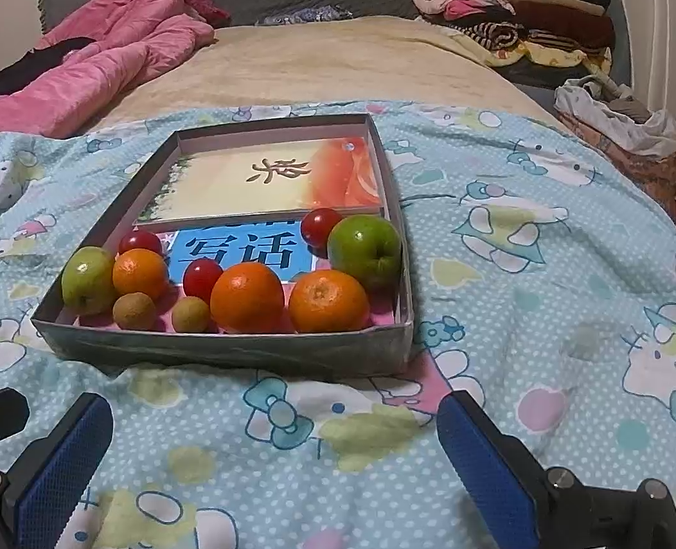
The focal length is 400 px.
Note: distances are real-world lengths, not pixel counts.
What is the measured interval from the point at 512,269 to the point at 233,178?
24.7cm

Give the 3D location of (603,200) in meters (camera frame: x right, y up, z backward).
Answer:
(0.262, 0.072, -0.315)

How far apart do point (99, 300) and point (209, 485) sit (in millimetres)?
138

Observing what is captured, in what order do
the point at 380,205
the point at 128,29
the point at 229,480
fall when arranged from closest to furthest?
the point at 229,480, the point at 380,205, the point at 128,29

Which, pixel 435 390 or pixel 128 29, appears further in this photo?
pixel 128 29

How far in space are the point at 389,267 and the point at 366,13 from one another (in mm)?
1935

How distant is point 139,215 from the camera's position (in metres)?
0.308

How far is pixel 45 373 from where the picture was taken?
0.187 m

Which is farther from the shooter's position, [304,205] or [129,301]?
[304,205]

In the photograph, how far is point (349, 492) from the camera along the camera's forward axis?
0.515 feet

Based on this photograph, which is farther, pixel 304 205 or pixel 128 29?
pixel 128 29

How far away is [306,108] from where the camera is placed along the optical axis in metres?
0.491

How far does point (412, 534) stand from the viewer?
138 millimetres

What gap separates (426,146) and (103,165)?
0.385 meters

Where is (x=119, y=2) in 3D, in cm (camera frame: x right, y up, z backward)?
(-92.7, 125.7, -126.0)

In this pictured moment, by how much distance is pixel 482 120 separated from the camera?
459 millimetres

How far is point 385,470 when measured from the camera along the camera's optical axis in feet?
0.534

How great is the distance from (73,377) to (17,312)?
11.1cm

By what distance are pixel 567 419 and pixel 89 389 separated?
0.266 metres

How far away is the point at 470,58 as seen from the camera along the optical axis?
2.655 feet

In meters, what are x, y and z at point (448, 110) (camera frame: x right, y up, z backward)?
(0.151, 0.213, -0.473)

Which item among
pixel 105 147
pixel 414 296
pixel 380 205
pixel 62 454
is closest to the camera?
pixel 62 454

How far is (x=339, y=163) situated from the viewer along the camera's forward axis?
0.354m
